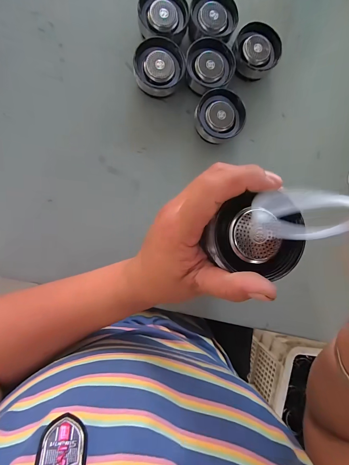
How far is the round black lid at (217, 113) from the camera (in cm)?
34.7
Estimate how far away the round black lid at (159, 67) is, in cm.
33.5
